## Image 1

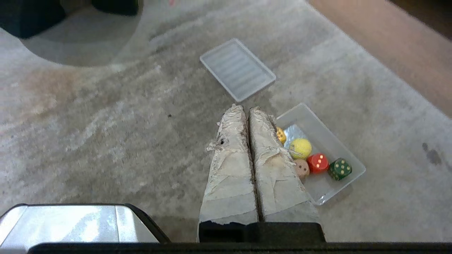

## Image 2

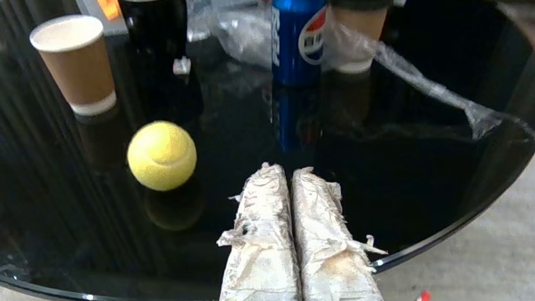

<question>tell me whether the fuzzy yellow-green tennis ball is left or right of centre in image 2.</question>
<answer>left</answer>
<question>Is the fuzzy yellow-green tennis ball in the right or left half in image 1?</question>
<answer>right</answer>
